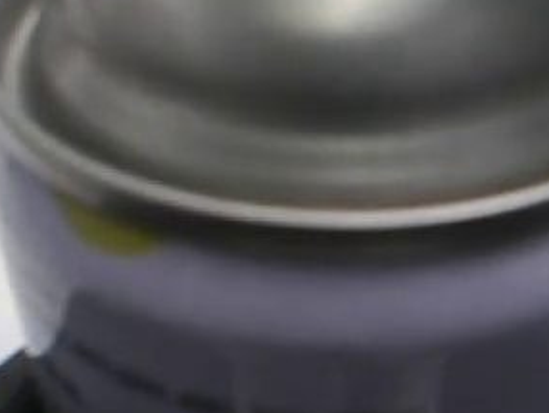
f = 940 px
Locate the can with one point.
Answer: column 336, row 342
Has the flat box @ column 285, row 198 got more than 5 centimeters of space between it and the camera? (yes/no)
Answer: I can't answer that: there isn't a flat box in the photo.
